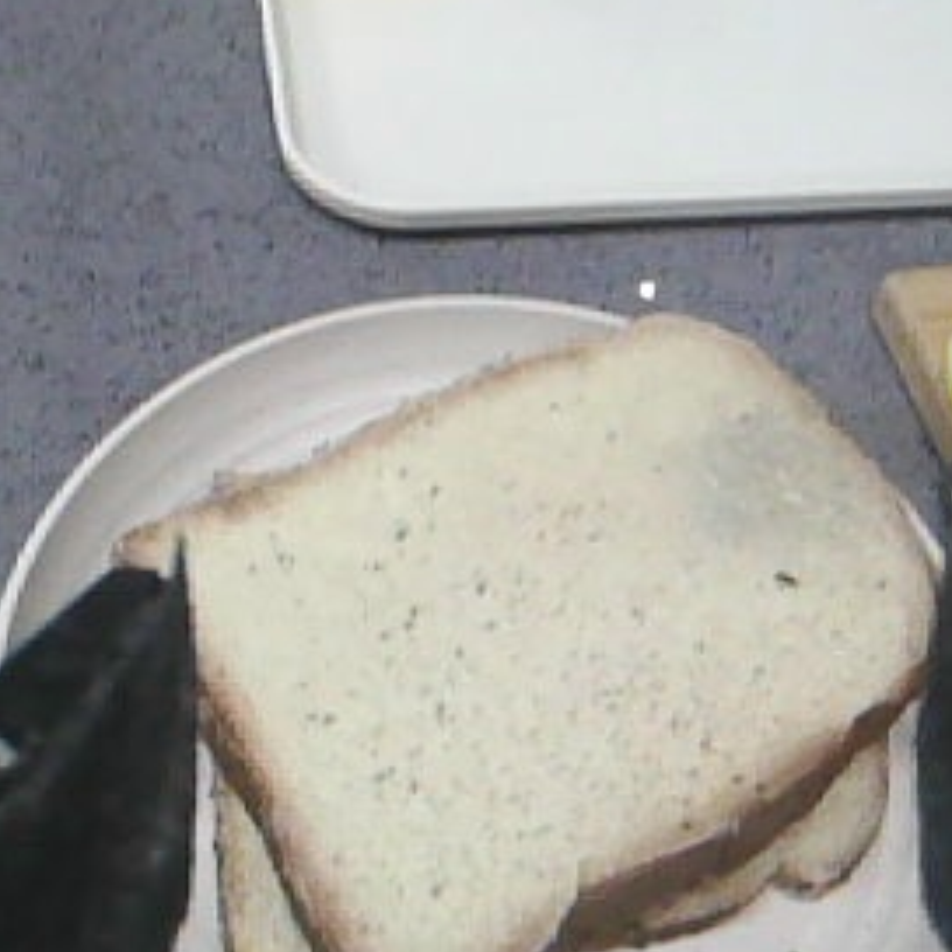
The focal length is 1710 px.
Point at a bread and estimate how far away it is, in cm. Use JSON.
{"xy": [568, 628], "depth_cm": 31.7}
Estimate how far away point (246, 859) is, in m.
0.311
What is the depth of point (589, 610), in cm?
32.0
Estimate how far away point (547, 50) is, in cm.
50.9
